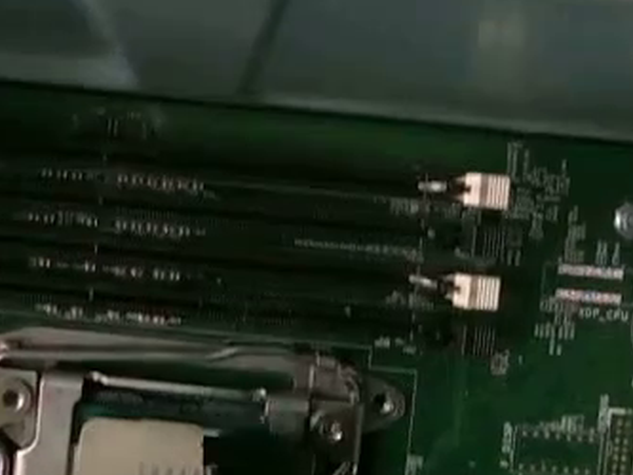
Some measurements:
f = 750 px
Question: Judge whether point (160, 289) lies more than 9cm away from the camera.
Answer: Yes.

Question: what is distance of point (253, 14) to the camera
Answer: Approximately 9.0cm.

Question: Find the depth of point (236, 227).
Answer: Around 16.9cm.

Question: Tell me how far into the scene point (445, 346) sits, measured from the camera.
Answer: Close to 17.9cm.

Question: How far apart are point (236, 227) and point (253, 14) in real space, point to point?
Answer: 8.3cm or so.

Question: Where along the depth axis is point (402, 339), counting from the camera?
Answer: That's 17.7cm.

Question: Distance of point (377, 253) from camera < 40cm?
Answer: Yes.

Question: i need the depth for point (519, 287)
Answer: It's about 18.2cm away.

